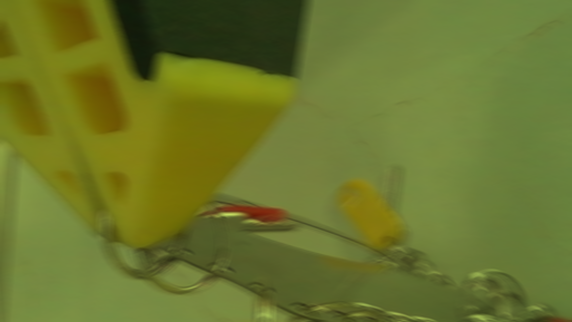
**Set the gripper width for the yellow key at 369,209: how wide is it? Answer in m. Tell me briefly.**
Approximately 0.022 m.

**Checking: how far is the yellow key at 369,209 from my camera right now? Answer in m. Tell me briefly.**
0.256 m from the camera.

